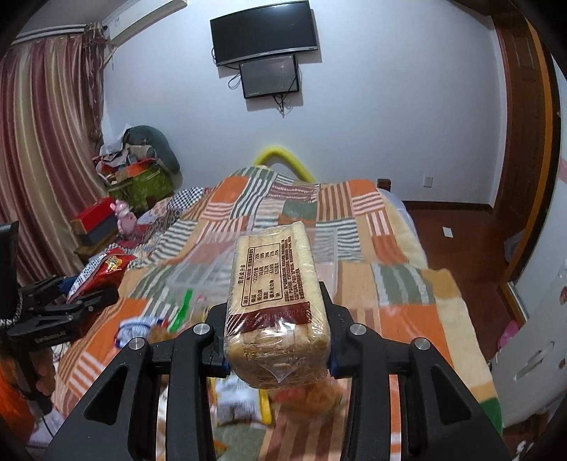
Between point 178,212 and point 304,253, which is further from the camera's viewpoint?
point 178,212

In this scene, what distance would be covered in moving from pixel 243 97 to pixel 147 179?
976mm

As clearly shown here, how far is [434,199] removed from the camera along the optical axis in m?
1.526

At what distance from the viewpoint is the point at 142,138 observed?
1.462 meters

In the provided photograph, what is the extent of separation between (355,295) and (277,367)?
0.266 meters

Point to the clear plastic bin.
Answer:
[213, 262]

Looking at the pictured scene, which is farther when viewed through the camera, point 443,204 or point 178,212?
point 443,204

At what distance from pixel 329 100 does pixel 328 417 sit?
1.621 metres

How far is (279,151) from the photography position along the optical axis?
5.062 feet

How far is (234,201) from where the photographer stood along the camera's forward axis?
2.623 ft

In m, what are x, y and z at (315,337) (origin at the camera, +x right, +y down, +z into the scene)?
(0.013, 0.035, 0.069)

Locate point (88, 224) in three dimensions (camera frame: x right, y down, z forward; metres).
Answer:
(-1.001, -0.060, 0.843)

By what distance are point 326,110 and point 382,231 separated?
117.6 cm

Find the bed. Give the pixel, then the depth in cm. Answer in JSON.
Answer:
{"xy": [408, 291], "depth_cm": 28.0}

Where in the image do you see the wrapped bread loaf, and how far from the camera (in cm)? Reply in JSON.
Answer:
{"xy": [278, 301], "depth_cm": 8.2}

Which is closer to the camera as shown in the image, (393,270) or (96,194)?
(393,270)

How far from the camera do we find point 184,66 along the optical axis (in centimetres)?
122.9

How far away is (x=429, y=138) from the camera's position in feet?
4.137

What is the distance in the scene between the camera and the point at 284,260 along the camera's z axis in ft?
0.325

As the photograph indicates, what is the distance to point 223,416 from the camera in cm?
16.1
